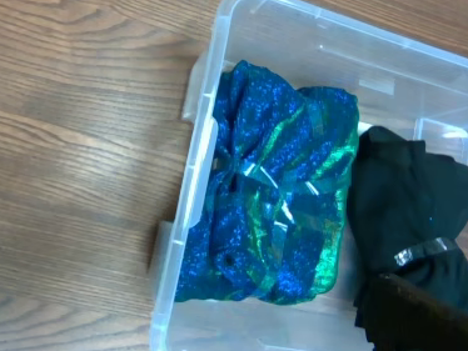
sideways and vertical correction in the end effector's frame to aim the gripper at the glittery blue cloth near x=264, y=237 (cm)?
7.3 cm right; 15.0 cm down.
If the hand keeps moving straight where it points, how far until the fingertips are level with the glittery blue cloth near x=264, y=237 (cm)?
20.3 cm.
